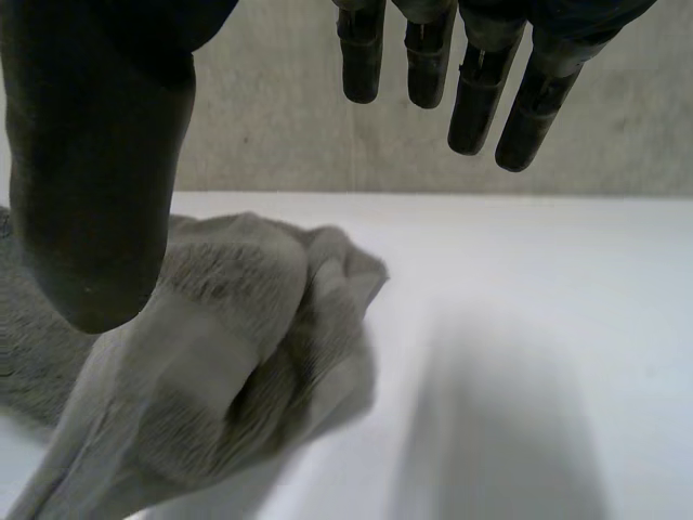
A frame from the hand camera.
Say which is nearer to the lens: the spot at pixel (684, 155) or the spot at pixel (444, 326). Pretty sure it's the spot at pixel (444, 326).
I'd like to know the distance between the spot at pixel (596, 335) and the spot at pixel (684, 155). Looks like 41.7 centimeters.
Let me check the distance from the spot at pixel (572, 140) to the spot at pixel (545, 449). Just about 51.6 centimeters.
